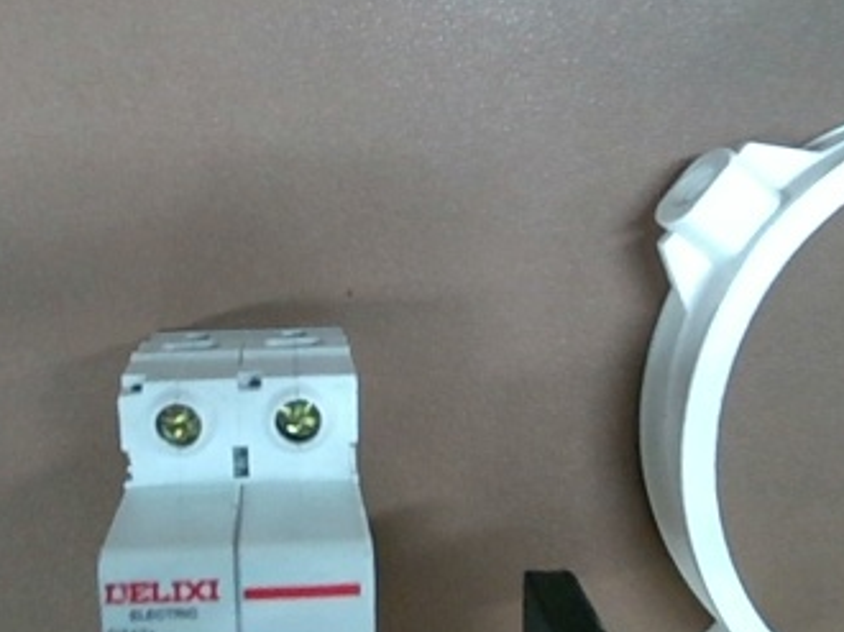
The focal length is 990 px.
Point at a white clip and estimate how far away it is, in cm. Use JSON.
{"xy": [699, 461], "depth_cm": 17.2}
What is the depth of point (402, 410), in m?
0.19
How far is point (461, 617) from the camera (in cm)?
19.6
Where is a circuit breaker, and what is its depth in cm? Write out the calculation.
Position in the image: (239, 623)
Opposite edges: (98, 588), (374, 585)
Span in the image = √((374 - 98)² + (588 - 585)²) = 276 px
Physical span ≈ 3.6 cm
Distance = focal length · physical span / span in the image = 990 · 3.6 / 276 = 12.9 cm
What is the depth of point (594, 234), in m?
0.19
